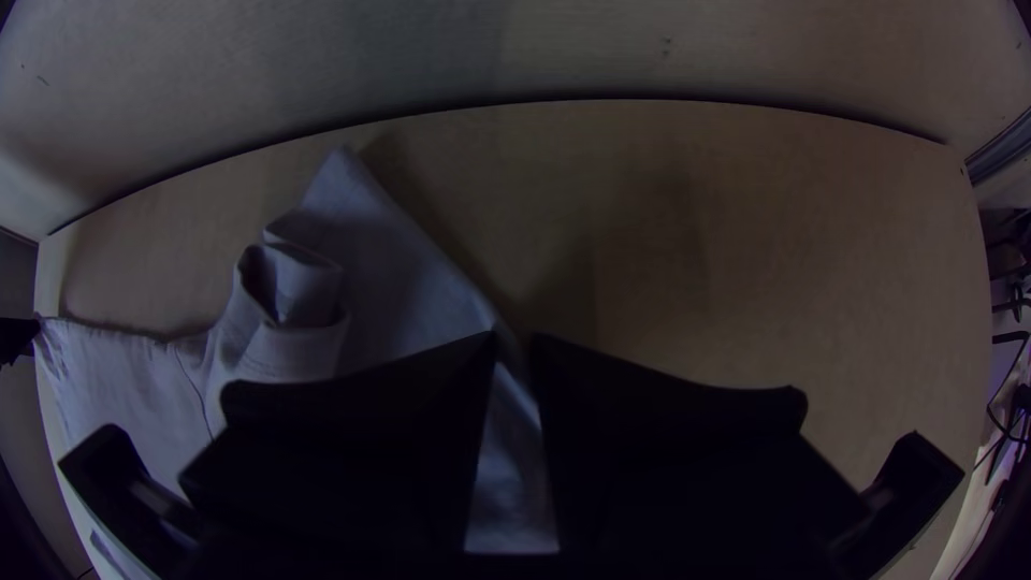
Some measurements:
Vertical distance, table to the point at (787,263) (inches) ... 0.0
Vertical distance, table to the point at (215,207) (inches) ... 0.0
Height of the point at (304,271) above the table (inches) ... 1.1
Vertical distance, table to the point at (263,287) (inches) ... 1.0
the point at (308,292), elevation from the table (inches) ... 1.0
